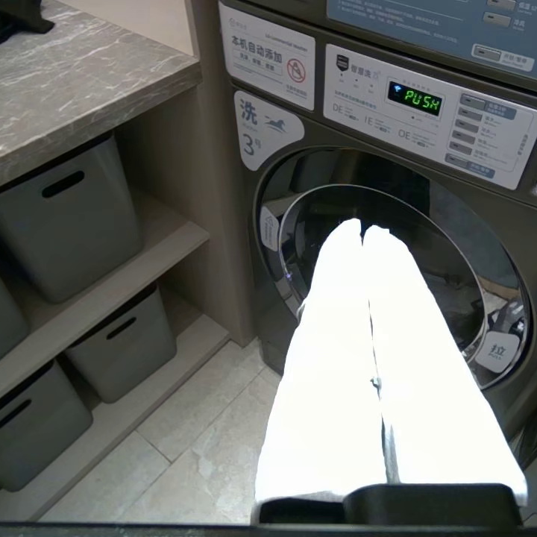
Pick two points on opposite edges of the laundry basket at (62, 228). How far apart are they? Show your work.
Actual span ≈ 22.8 cm
Opposite edges: (12, 254), (129, 194)
Span in the image = √((129 - 12)² + (254 - 194)²) = 131 px
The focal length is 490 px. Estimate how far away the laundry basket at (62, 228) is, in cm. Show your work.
Depth = focal length · actual span / span in the image = 490 · 22.8 / 131 = 85.3 cm
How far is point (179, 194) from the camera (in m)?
1.103
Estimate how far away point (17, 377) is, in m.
0.877
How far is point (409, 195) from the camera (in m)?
0.698
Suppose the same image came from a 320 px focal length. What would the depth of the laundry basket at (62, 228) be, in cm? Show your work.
Depth = focal length · actual span / span in the image = 320 · 22.8 / 131 = 55.7 cm
